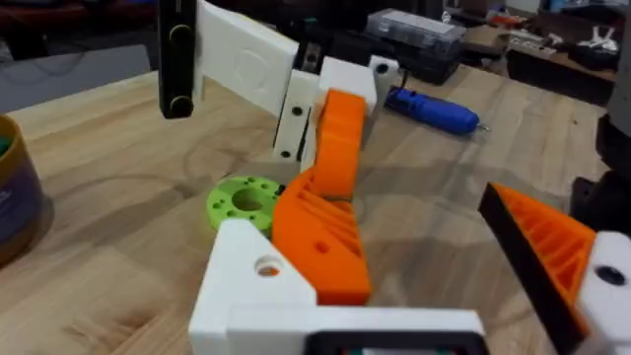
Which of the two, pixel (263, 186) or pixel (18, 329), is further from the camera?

Pixel (263, 186).

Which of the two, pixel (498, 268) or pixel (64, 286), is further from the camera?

Pixel (498, 268).

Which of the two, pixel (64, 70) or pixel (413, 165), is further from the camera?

Pixel (64, 70).

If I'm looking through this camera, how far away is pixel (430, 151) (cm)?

About 55.9 cm.

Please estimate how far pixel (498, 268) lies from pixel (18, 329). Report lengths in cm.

About 43.5 cm.

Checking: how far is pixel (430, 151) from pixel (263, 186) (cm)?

About 28.5 cm.

